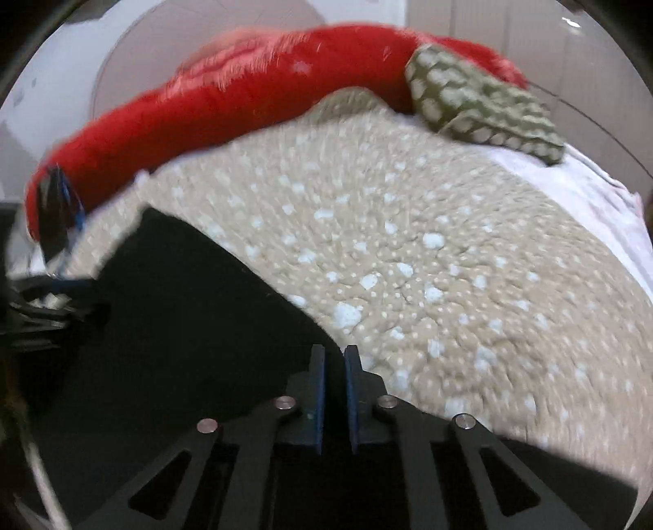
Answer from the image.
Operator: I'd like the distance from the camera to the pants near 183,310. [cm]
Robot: 15.5cm
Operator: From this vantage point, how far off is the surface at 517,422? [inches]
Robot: 4.1in
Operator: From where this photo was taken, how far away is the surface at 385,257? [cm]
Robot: 17.7cm
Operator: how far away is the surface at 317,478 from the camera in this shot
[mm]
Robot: 93mm
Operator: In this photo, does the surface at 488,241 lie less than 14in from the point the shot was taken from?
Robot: yes
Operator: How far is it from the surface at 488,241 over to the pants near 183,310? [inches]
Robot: 9.6in
